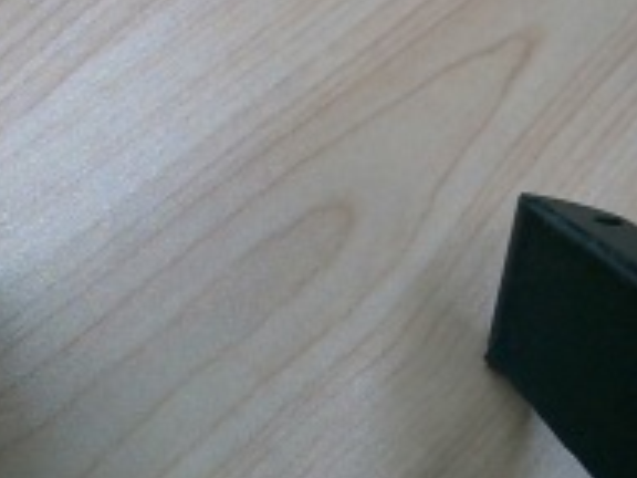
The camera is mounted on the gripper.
[request] How far off is point (608, 396) from whoever took this picture in inches? No need to be exact.
[reply] ~3 inches
[request] I want the one farther from the camera, point (233, 38) or point (340, 426).
[reply] Point (233, 38)
[request] how far apart point (150, 393) and point (578, 180)
Answer in inches. No need to be exact.
[reply] ~3 inches
[request] Compute the depth of point (578, 180) in camera coordinates. Answer in inches. No need to be exact.
[reply] ~5 inches
[request] how far is point (277, 466) from point (97, 160) in real life
Answer in inches. No need to be exact.
[reply] ~2 inches
[request] Depth reading at point (97, 160) in inches? No need to be exact.
[reply] ~4 inches
[request] What is the depth value of point (277, 466) in inches? No need to be exact.
[reply] ~4 inches
[request] is point (150, 393) closer than 9 inches to the camera
Yes or no?
[reply] Yes
